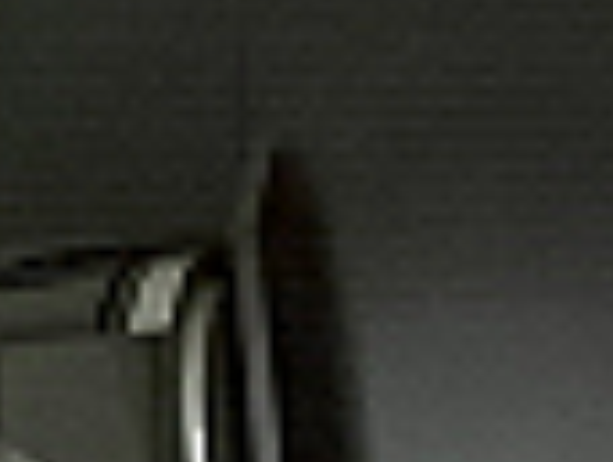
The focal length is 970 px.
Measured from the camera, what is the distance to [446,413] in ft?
1.326

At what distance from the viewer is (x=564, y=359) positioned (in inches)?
15.83

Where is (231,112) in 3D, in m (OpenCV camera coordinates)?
(-0.036, -0.057, 0.459)

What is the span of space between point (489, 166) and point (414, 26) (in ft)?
0.222

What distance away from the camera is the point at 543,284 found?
406mm

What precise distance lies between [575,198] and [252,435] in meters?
0.159

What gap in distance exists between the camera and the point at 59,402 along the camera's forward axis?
0.301m

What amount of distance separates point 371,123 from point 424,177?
0.032m

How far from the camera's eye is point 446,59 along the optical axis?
0.418 meters

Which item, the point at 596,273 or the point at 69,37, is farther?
the point at 69,37

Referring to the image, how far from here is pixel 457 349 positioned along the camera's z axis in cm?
40.6

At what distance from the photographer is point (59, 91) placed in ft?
1.633

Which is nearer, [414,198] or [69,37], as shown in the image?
[414,198]

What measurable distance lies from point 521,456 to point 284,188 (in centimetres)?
14.0

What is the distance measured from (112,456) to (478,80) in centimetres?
21.4

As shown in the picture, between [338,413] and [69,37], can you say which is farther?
[69,37]

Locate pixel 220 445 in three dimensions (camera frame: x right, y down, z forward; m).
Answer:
(-0.032, 0.078, 0.364)

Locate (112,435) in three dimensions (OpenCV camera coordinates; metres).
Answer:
(-0.064, 0.067, 0.320)

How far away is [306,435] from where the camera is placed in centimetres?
40.6

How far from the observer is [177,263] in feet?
1.197

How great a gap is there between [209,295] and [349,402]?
0.081 m
